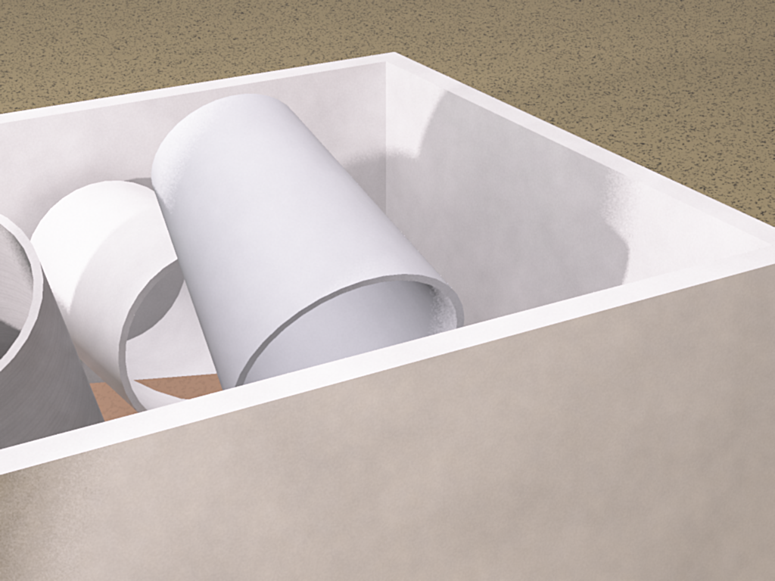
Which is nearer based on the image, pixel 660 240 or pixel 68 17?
pixel 660 240

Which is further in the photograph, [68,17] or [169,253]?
[68,17]

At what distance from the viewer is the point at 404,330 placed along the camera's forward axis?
550 mm

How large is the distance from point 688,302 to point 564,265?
0.489 ft

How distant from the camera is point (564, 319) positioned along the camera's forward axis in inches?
18.65

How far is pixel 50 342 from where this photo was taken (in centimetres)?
47.3

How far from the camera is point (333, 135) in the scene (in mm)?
745

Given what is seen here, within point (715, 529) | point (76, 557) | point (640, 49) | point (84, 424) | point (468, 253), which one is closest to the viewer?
point (76, 557)

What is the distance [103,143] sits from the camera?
0.68m

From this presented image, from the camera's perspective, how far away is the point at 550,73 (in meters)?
1.50

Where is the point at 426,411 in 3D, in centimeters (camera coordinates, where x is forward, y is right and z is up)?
(45.7, 1.2, -3.7)

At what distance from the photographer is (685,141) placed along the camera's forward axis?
1.31 metres

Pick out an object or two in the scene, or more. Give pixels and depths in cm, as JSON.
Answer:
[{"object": "cup", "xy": [287, 246], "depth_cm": 49.3}]

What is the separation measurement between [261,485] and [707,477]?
0.19 m

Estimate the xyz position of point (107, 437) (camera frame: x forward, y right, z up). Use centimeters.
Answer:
(40.6, -7.7, -4.1)

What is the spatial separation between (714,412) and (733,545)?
0.214 feet

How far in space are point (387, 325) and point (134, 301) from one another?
101 millimetres

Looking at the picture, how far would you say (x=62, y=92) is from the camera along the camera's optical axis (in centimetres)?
143.5
